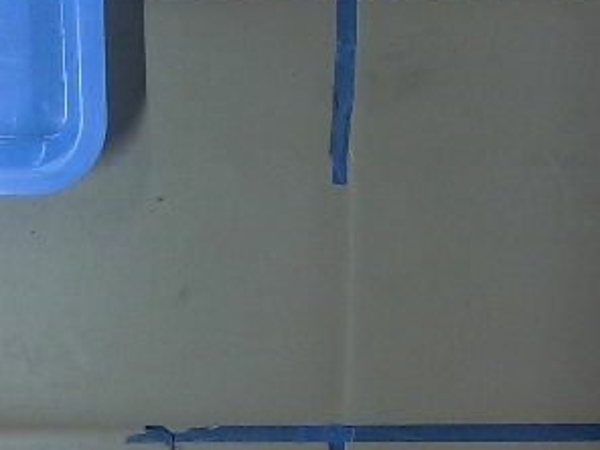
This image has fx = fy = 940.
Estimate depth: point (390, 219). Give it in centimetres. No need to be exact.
roughly 49 cm

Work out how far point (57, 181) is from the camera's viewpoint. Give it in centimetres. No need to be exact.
roughly 45 cm

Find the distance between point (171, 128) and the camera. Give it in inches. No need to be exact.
roughly 19 in

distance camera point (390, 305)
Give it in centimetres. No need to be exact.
roughly 50 cm

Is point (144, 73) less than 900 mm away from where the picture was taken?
yes

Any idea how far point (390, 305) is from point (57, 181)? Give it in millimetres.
roughly 182 mm

